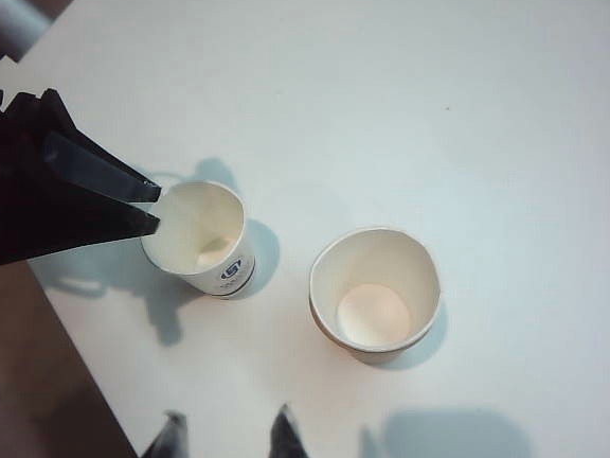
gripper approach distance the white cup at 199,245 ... 27.4 cm.
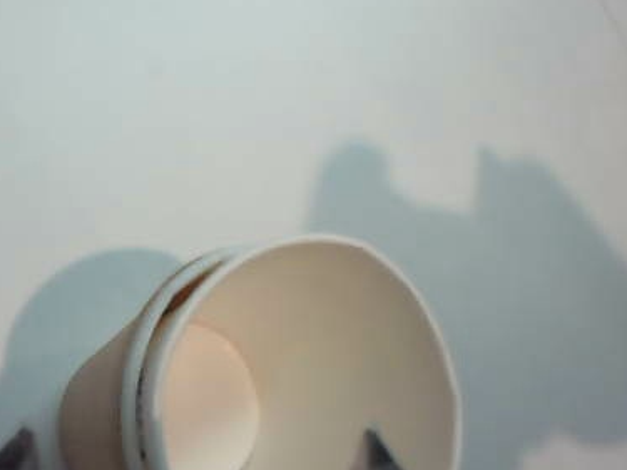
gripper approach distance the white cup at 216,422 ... 12.1 cm.
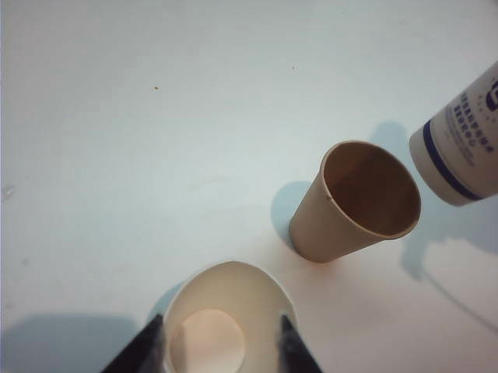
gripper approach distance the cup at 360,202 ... 19.0 cm.
